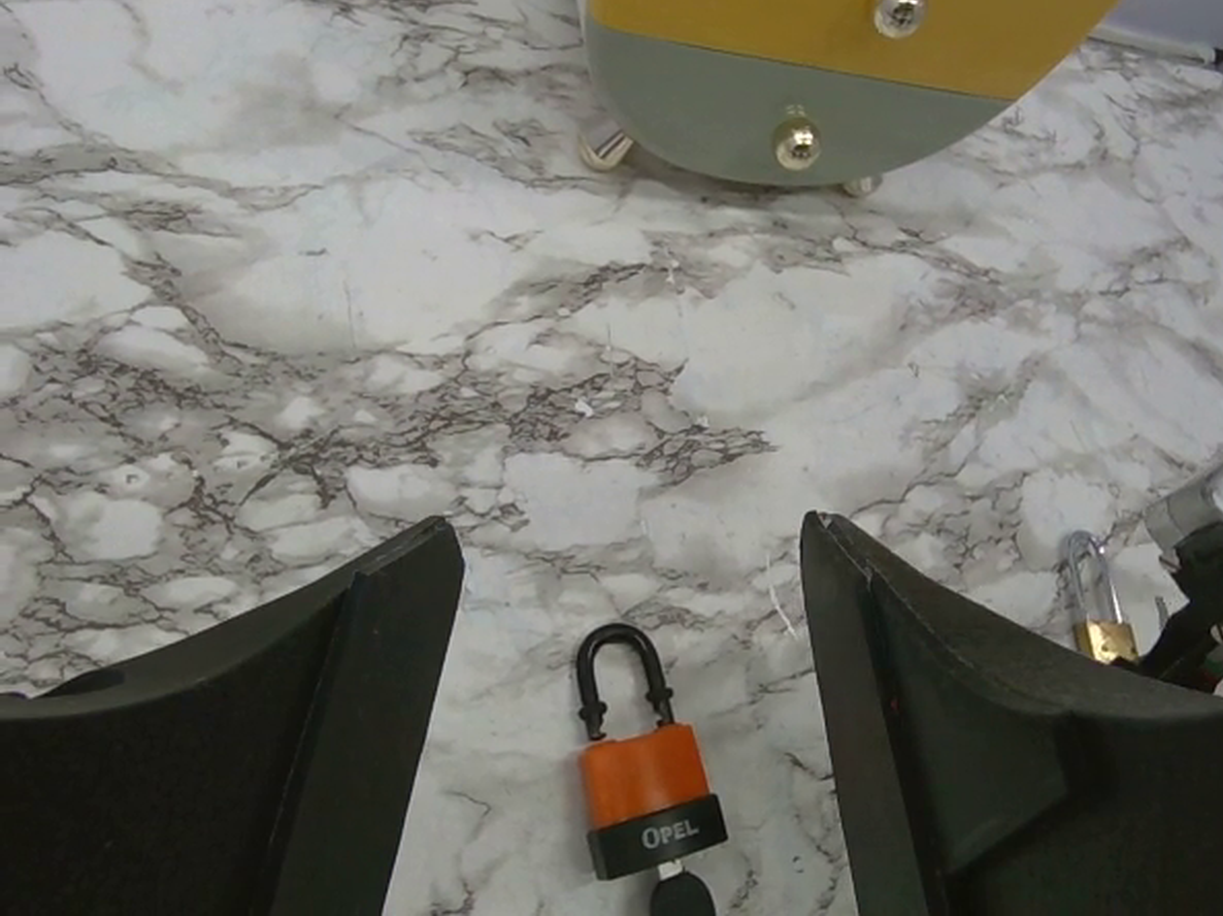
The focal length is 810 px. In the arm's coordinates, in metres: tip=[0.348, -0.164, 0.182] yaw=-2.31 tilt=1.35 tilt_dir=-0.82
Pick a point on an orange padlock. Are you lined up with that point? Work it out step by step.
Orange padlock: at (652, 807)
Spot straight below the gripper: (485, 679)
Error right in the image: about 0.056 m
Error up in the image: about -0.042 m
Image right, in the arm's axes = (cos(yaw), sin(yaw)) = (cos(-2.31), sin(-2.31)) = (-0.674, -0.739)
Image up, in the arm's axes = (-sin(yaw), cos(yaw)) = (0.739, -0.674)
Move = error right * image right + error up * image up = 0.056 * (-0.674, -0.739) + (-0.042) * (0.739, -0.674) = (-0.069, -0.013) m
Target = tip + move = (0.348, -0.164) + (-0.069, -0.013) = (0.279, -0.177) m
Length of the move = sqrt((-0.069)^2 + (-0.013)^2) = 0.070 m
Lined up (within 0.02 m)? 0.070 >= 0.02, so no
